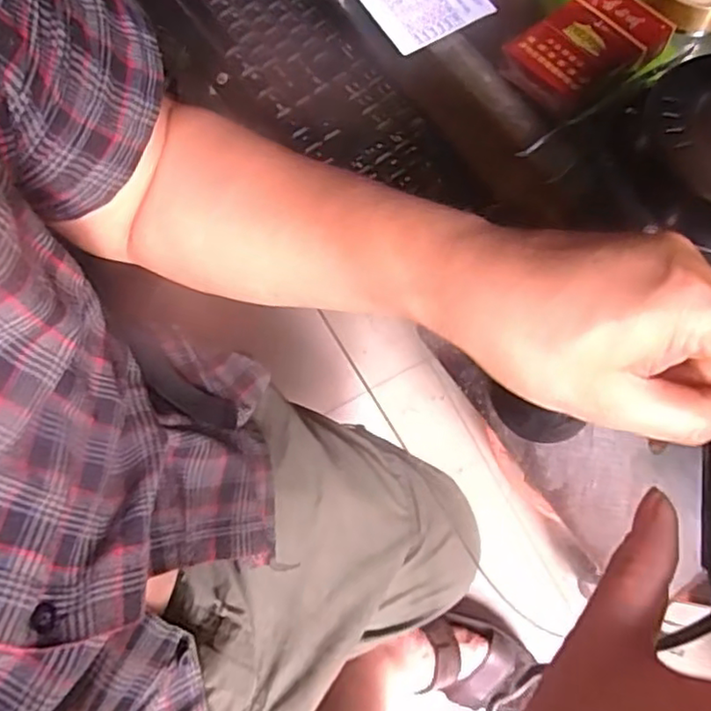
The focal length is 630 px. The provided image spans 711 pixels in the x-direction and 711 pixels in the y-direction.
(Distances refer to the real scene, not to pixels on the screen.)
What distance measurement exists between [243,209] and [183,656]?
298 millimetres

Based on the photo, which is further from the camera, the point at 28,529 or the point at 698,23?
the point at 698,23

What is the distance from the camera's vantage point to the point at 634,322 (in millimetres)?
227

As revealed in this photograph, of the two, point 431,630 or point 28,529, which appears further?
point 431,630

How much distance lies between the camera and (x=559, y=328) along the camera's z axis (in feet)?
0.782

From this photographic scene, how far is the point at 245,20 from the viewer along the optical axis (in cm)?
53.2

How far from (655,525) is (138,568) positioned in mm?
248

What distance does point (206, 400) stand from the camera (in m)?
0.512

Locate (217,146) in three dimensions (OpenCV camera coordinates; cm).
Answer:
(-7.7, -11.8, 34.0)

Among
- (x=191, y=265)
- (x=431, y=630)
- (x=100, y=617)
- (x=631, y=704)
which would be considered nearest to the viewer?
(x=631, y=704)

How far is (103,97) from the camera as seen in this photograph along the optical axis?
290 mm

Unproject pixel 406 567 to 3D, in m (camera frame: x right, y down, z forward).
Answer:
(0.047, 0.180, 0.611)

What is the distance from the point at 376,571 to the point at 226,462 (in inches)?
7.18

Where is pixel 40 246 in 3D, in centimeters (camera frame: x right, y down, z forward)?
(-13.7, -5.0, 27.6)

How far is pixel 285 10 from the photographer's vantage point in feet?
1.730

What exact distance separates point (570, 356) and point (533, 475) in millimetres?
201

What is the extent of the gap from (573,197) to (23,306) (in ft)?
0.881

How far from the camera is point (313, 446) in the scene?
0.581m

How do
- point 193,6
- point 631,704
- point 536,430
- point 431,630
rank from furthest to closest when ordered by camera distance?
point 431,630, point 193,6, point 536,430, point 631,704

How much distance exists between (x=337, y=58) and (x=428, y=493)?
15.99 inches

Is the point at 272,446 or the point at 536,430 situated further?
the point at 272,446

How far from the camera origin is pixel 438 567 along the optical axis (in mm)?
636

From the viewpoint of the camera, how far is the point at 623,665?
0.767 ft
